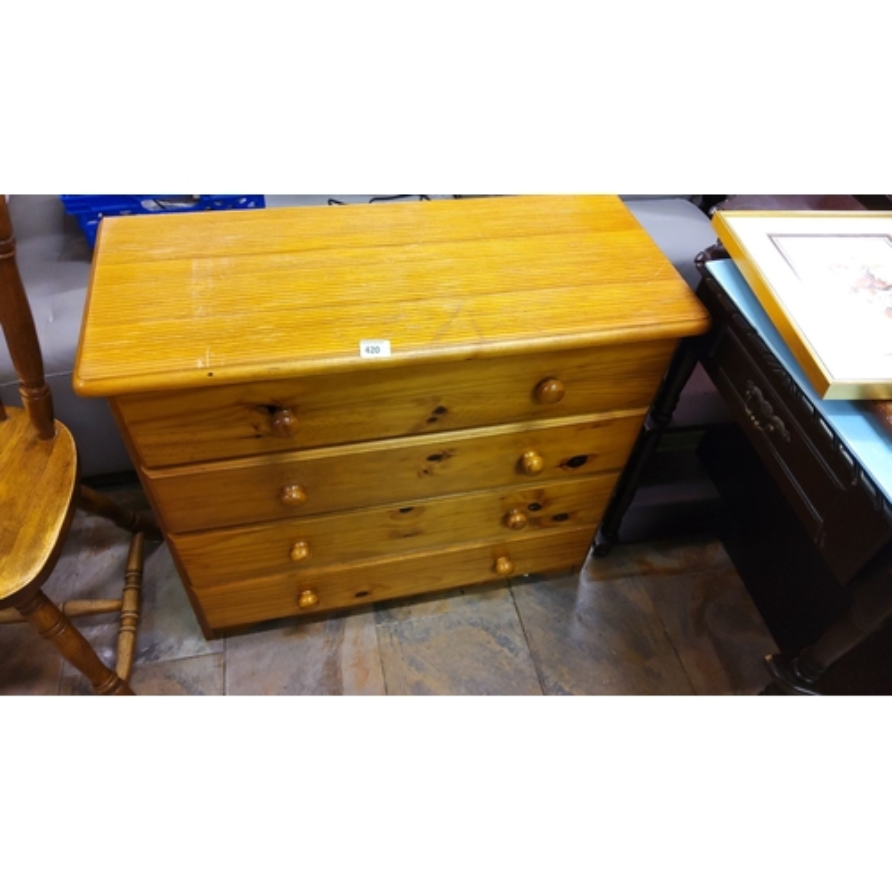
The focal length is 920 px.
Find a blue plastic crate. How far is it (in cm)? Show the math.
Location: (148, 206)
Opposite edges: (68, 211), (263, 198)
Apparent size = sqrt((263 - 68)^2 + (211 - 198)^2) = 195 px
Real size: about 33.7 cm
Distance from the camera = focal length * real size / apparent size = 920 * 33.7 / 195 = 159.0 cm
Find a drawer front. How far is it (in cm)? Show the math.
Location: (388, 405)
Opposite edges: (131, 432), (666, 363)
Apparent size = sqrt((666 - 131)^2 + (432 - 363)^2) = 539 px
Real size: about 72.6 cm
Distance from the camera = focal length * real size / apparent size = 920 * 72.6 / 539 = 123.9 cm
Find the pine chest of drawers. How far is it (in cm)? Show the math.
Location: (380, 389)
Opposite edges: (86, 395), (707, 325)
Apparent size = sqrt((707 - 86)^2 + (395 - 325)^2) = 625 px
Real size: about 86.7 cm
Distance from the camera = focal length * real size / apparent size = 920 * 86.7 / 625 = 127.6 cm
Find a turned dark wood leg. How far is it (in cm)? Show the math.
Location: (646, 445)
Opposite edges: (596, 555), (693, 339)
Apparent size = sqrt((693 - 596)^2 + (555 - 339)^2) = 237 px
Real size: about 39.8 cm
Distance from the camera = focal length * real size / apparent size = 920 * 39.8 / 237 = 154.5 cm
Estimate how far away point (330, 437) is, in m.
1.263
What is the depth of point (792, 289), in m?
1.202
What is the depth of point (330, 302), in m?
1.201
